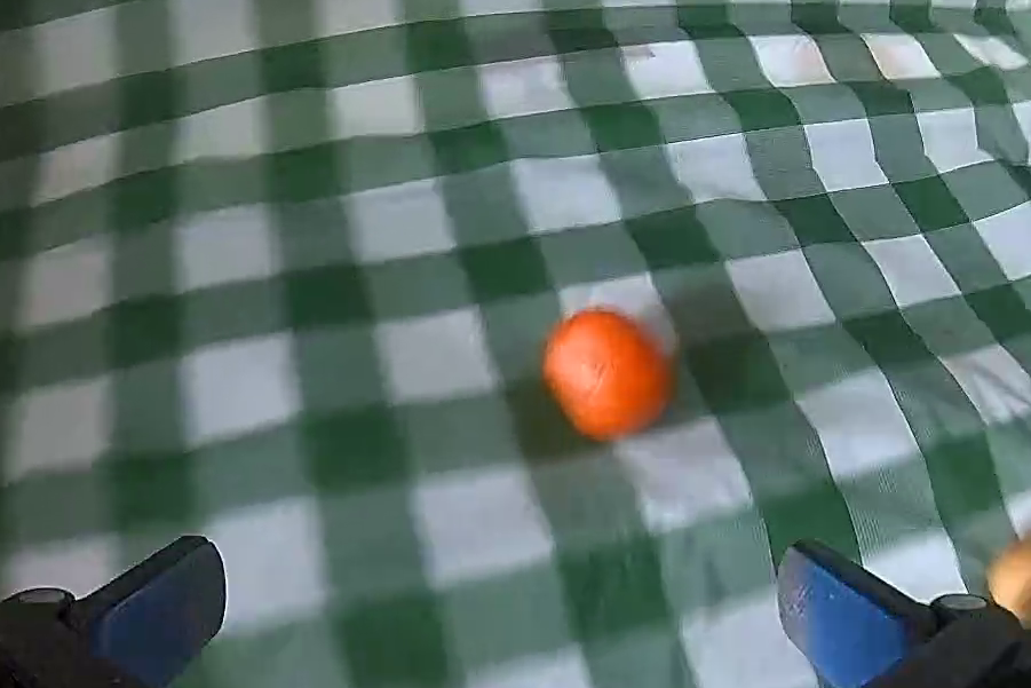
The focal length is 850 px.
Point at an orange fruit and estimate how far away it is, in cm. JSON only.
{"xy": [603, 369], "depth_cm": 22.5}
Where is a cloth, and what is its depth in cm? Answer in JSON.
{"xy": [165, 28], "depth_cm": 31.1}
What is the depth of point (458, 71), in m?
0.327
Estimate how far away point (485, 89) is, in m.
0.323
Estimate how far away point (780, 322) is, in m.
0.270
